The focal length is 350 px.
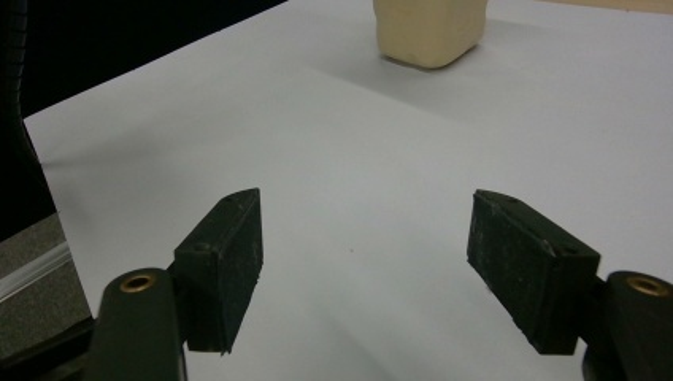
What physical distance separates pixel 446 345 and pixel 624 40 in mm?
311

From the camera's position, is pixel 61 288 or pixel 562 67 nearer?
pixel 562 67

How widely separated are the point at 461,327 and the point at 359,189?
0.333 ft

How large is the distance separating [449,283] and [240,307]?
4.65 inches

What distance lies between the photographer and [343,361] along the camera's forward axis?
15.1 centimetres

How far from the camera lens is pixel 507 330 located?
0.484 feet

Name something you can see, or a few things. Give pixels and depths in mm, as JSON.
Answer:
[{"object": "cup", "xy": [429, 30], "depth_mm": 278}]

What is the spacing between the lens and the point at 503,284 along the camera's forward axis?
0.285 feet

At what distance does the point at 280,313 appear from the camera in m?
0.172

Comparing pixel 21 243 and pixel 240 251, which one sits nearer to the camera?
pixel 240 251

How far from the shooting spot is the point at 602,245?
6.58 inches

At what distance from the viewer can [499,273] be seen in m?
0.089

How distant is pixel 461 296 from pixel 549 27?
0.995ft

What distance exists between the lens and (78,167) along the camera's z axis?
29.8cm

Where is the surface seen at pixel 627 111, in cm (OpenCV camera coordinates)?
(19.6, -5.2, 23.0)

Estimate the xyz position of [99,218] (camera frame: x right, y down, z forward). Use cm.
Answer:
(-17.0, 2.0, 24.6)

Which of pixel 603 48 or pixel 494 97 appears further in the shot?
pixel 603 48

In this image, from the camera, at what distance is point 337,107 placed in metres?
0.294
